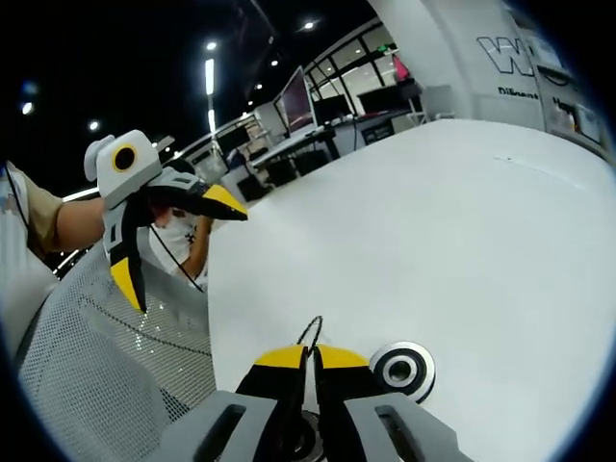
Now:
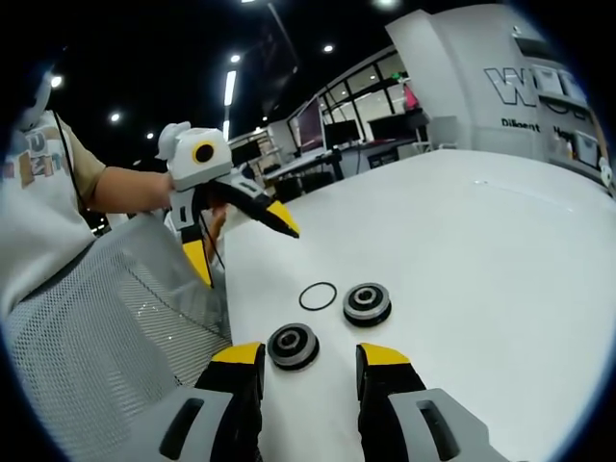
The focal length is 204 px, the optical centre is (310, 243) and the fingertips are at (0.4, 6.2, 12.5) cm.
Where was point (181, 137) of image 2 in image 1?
[99, 149]
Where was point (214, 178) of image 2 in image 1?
[145, 183]
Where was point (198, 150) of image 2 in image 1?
[117, 158]
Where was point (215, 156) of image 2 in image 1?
[138, 159]
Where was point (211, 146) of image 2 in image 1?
[131, 150]
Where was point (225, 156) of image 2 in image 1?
[151, 156]
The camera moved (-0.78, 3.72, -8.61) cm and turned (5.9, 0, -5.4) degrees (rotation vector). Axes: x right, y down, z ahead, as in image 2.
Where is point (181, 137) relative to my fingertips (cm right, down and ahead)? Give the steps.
Same point in image 1: (99, 149)
Lens distortion: too large to triangulate
Estimated depth ≈ 17.0 cm
Right of the camera ≈ -14.3 cm
Down from the camera ≈ -11.7 cm
Offset = (right, down, depth) − fingertips = (-14.3, -11.7, 17.0) − (0.4, 6.2, 12.5) = (-14.7, -17.9, 4.5) cm
Between the fingers? no
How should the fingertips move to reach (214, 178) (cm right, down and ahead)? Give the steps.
Same point in image 1: (145, 183)
Lens distortion: too large to triangulate
Estimated depth ≈ 22.8 cm
Right of the camera ≈ -12.2 cm
Down from the camera ≈ -8.2 cm
Offset = (right, down, depth) − fingertips = (-12.2, -8.2, 22.8) − (0.4, 6.2, 12.5) = (-12.6, -14.4, 10.3) cm
Between the fingers? no
